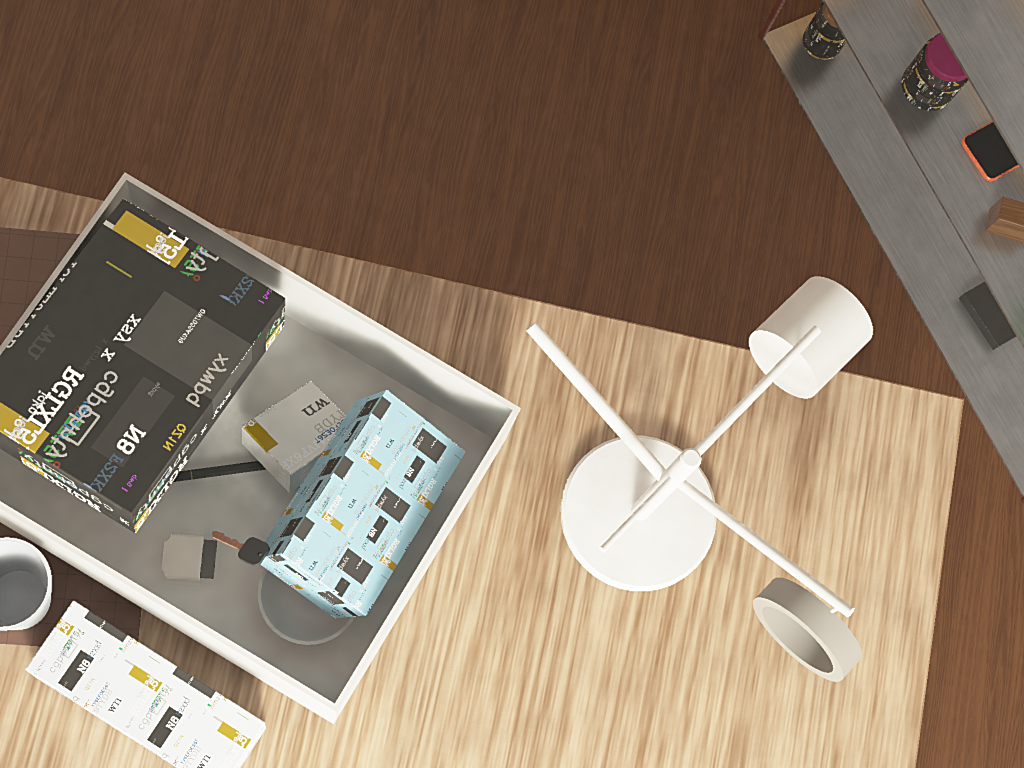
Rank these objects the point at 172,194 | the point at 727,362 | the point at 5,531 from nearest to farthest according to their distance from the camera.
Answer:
the point at 5,531 → the point at 727,362 → the point at 172,194

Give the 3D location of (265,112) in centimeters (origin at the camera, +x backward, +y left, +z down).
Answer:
(-267.2, 37.3, -41.1)

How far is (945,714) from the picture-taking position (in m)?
2.550

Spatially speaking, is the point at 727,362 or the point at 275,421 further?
the point at 727,362

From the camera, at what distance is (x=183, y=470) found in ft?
5.203

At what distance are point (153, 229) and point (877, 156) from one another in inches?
61.43

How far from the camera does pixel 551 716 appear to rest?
5.155 ft

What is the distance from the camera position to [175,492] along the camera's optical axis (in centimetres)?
158.0

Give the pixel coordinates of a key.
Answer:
(247, 549)

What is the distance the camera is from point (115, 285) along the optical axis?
1.476 meters

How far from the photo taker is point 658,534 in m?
1.613

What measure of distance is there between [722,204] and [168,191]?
33.11 inches

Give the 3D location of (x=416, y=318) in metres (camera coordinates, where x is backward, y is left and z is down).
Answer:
(-1.654, 0.090, -0.061)

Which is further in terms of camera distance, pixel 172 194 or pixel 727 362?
pixel 172 194

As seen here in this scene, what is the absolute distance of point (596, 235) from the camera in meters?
2.683

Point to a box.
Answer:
[361, 505]

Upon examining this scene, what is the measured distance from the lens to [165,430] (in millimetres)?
1440

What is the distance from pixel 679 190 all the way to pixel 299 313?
122.3 centimetres

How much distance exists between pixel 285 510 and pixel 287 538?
0.065 m
